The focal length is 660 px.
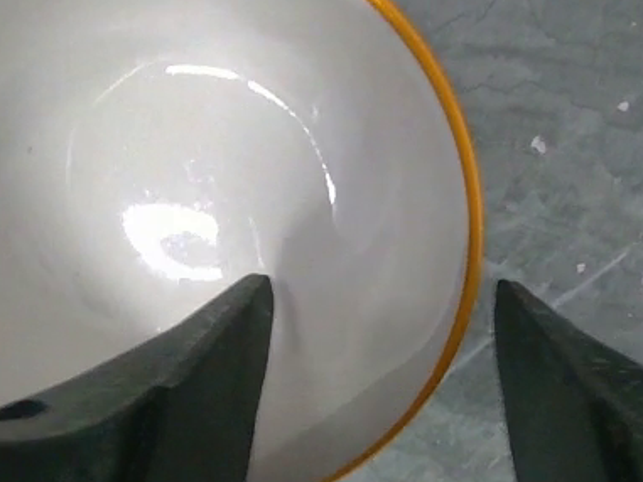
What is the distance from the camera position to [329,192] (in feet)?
0.50

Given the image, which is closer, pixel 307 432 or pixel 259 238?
pixel 307 432

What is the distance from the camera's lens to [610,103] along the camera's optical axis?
0.508 feet

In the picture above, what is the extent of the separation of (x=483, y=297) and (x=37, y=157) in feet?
0.35

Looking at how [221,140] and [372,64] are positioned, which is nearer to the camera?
[372,64]

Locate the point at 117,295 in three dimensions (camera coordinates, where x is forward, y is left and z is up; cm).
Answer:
(15.8, 4.7, -1.2)

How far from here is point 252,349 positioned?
0.443 ft

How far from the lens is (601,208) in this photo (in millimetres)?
159

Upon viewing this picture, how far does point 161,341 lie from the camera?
10.9cm

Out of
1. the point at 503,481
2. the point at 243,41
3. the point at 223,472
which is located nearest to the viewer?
the point at 223,472

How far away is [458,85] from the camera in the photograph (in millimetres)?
157

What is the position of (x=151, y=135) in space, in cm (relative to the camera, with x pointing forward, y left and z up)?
(15.4, 3.8, 2.4)

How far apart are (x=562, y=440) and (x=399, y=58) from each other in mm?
68

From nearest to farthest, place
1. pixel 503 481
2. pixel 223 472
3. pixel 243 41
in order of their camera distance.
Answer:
1. pixel 223 472
2. pixel 243 41
3. pixel 503 481

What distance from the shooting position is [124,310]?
6.22 inches

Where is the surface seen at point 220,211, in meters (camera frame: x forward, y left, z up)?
(0.158, 0.023, 0.007)

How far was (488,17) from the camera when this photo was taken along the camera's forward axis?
154 mm

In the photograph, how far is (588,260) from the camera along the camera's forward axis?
0.531 feet

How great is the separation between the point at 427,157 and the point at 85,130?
7.8 centimetres

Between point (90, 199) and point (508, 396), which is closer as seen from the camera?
point (508, 396)

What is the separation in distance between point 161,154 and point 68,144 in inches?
0.77

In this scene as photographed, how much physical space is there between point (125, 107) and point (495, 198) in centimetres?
8.9
